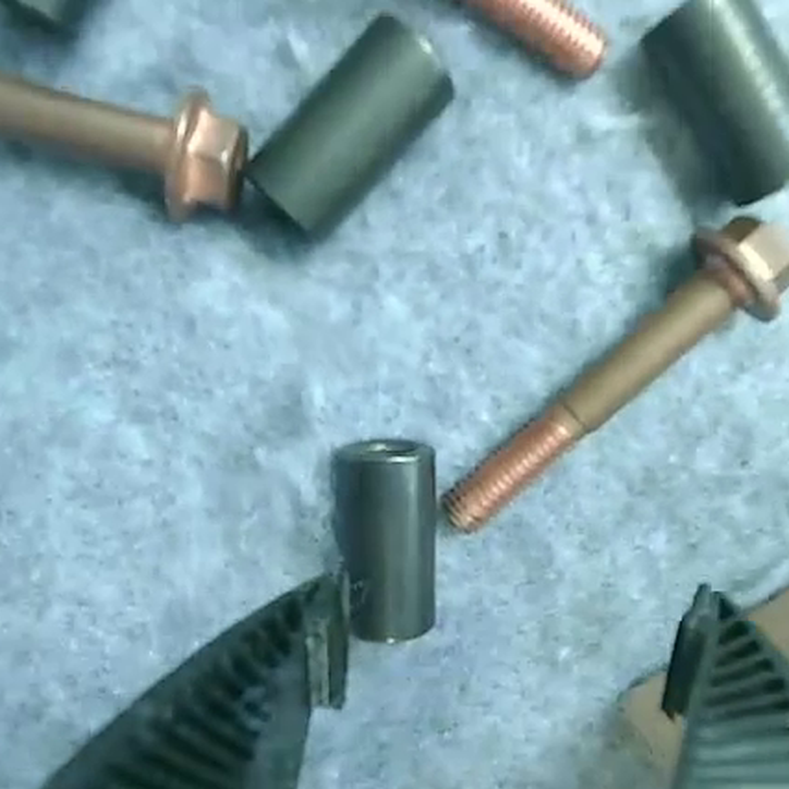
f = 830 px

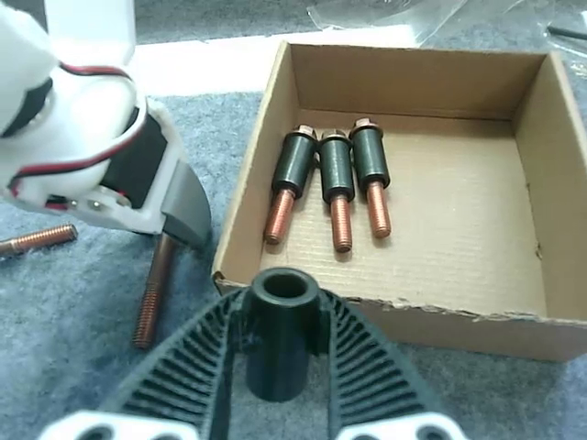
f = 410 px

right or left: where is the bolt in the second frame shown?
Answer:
left
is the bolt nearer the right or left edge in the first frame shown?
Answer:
right
